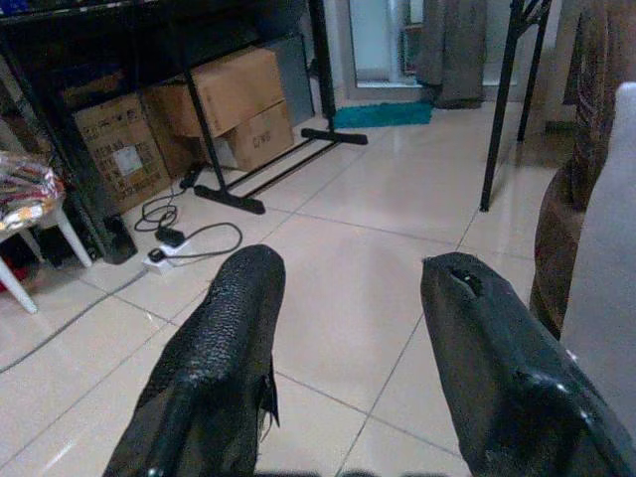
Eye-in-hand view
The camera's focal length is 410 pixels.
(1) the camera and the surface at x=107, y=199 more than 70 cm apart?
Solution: Yes.
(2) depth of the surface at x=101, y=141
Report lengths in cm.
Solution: Approx. 140.6 cm.
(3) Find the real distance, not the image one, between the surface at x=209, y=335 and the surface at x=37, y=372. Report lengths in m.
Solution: Approx. 1.118 m.
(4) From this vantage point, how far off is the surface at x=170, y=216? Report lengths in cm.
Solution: Approx. 144.8 cm.
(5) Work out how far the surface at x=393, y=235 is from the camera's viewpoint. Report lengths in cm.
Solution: Approx. 116.8 cm.
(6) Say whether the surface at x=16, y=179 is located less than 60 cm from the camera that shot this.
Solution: No.
